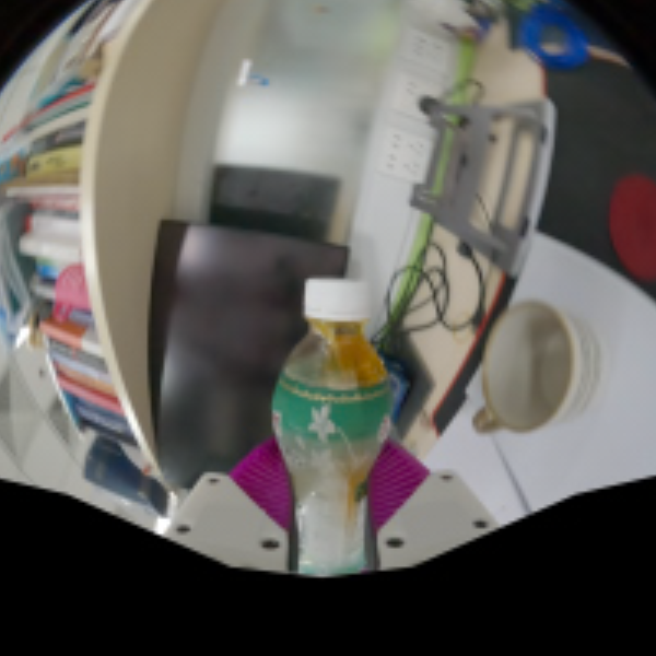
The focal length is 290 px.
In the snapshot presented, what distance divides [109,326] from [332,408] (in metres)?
0.346

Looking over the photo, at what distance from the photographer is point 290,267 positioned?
0.435 meters

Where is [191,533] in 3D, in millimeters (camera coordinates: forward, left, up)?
(61, 40, -62)

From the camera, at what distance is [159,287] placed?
408 mm

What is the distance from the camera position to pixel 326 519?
0.381ft

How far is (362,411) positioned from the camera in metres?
0.101

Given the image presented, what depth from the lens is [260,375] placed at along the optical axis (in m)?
0.476

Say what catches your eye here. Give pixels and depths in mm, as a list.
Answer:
- table (480, 444): 280 mm

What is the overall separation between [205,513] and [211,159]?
20.07 inches

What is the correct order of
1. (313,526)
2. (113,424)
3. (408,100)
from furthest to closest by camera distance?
(113,424), (408,100), (313,526)

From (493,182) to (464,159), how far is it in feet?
0.166

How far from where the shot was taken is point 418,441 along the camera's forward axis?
43.3cm

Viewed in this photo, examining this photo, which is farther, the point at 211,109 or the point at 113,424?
the point at 113,424

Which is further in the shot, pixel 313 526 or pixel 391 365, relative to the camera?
pixel 391 365

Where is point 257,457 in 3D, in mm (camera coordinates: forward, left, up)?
(116, 31, -58)

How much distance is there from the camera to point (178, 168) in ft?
1.272

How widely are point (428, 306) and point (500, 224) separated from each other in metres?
0.210

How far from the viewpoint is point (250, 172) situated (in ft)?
1.405
